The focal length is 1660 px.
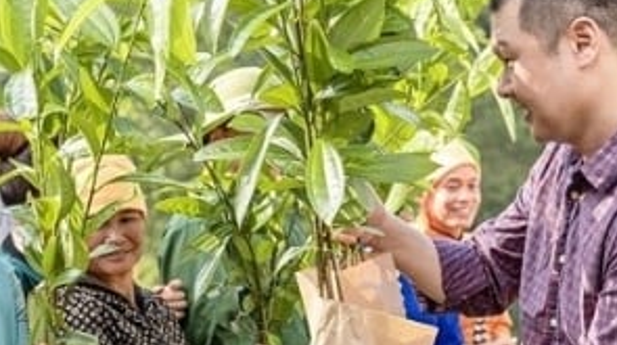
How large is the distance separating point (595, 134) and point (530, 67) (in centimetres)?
13

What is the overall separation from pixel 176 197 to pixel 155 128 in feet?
32.8

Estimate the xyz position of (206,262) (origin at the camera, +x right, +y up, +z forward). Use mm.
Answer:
(-170, -149, 2760)

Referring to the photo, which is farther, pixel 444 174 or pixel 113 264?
pixel 444 174

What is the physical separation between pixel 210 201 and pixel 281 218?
12 centimetres

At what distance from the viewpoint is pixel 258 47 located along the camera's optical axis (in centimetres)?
236

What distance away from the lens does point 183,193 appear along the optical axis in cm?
270

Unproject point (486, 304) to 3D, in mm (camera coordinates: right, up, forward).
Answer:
(277, -205, 2579)

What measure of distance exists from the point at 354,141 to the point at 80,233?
0.45m

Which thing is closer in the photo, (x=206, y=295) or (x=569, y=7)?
(x=569, y=7)

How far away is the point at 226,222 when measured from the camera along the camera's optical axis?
2635mm

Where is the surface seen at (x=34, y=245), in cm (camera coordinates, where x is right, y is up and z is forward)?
(-42, -11, 253)

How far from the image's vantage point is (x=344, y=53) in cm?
228

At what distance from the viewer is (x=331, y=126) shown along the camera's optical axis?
2.36m

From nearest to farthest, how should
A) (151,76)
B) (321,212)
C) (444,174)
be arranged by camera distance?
(321,212) → (151,76) → (444,174)

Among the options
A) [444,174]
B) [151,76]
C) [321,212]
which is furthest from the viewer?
[444,174]

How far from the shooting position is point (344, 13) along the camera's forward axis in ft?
7.56

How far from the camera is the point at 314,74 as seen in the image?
90.8 inches

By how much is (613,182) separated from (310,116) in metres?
0.44

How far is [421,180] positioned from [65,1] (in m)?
0.64

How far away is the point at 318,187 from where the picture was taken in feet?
7.22

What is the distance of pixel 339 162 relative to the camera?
2230 mm

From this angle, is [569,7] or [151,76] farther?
[151,76]
